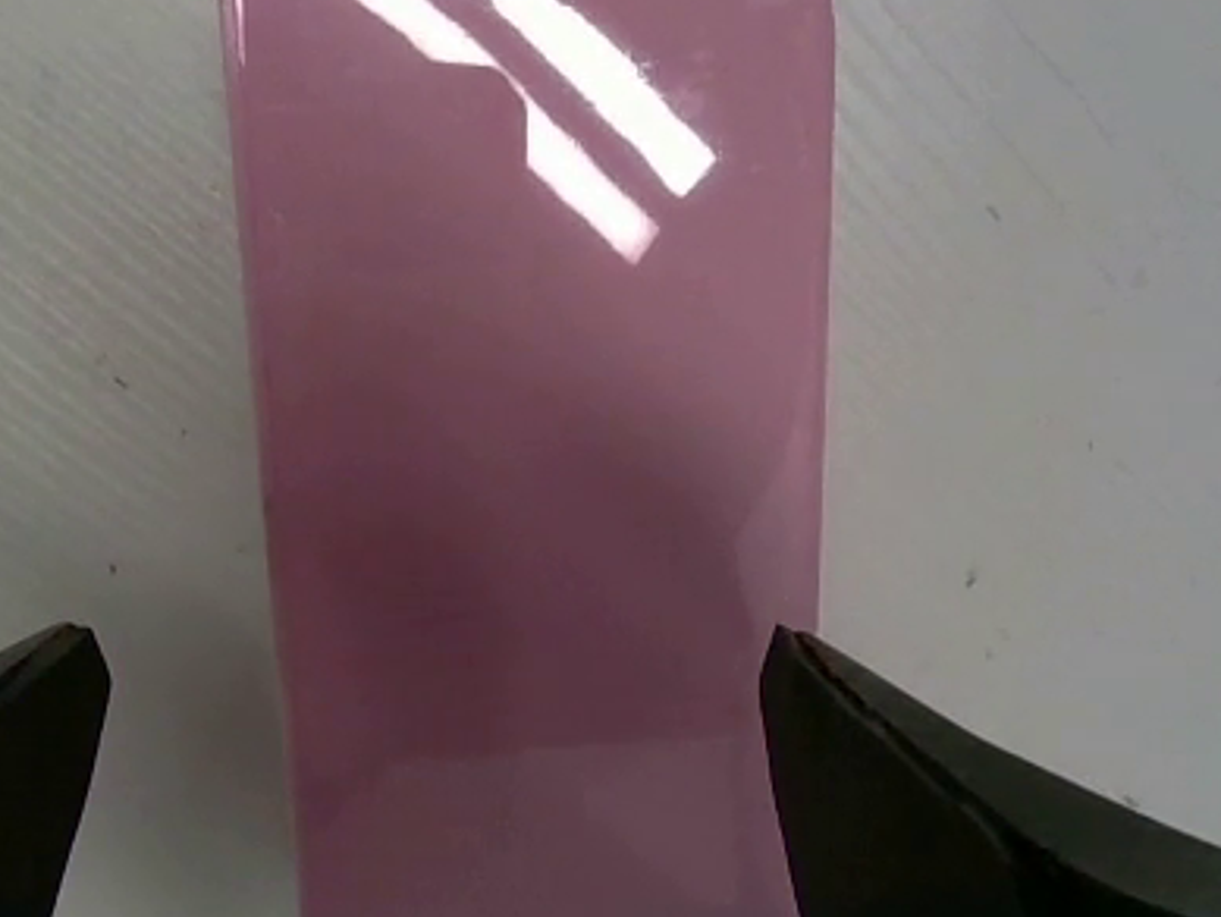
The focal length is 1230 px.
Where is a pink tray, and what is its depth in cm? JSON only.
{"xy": [535, 142], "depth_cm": 14.2}
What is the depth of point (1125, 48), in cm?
20.9
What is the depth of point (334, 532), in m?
0.154
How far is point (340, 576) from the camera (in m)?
0.156
